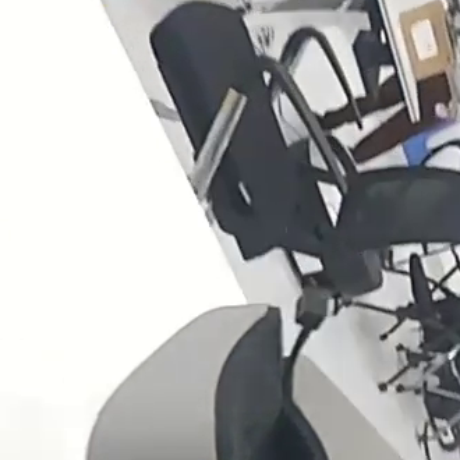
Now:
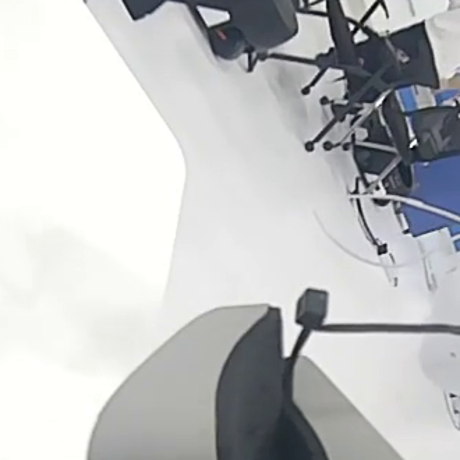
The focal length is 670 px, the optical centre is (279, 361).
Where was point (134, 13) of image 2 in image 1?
[245, 254]
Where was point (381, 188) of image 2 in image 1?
[449, 434]
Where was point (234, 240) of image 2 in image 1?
out of view
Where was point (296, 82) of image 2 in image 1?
[375, 329]
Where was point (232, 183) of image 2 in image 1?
hidden
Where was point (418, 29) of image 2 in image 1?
out of view
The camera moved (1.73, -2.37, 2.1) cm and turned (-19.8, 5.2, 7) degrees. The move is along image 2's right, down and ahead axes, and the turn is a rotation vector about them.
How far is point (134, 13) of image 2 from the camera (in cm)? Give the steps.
Same point in image 1: (245, 254)
Lens distortion: too large to triangulate
Depth by eye ≈ 109.4 cm
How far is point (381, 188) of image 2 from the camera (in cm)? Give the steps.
Same point in image 1: (449, 434)
Lens distortion: small
Without the rotation = (449, 434) rotated by (19.8, -5.2, -7) degrees = (382, 182)
Parallax in y = 182 - 188 = -6 px, too small to triangulate
Depth by eye ≈ 460.4 cm
